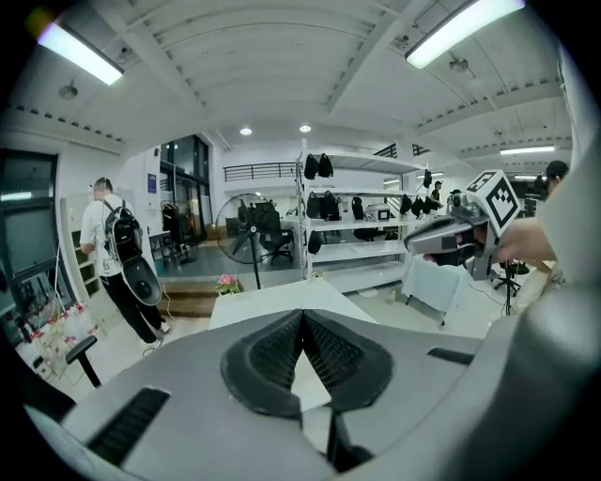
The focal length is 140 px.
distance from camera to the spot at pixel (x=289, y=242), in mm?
2864 mm.

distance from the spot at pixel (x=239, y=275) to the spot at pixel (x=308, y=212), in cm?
158.5 cm.

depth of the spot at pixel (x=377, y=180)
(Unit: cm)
418.1 cm.

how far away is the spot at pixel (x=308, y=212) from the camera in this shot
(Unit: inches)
58.8 in.

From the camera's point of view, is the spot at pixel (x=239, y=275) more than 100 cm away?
Yes.

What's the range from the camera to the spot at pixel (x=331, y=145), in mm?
4364 mm.

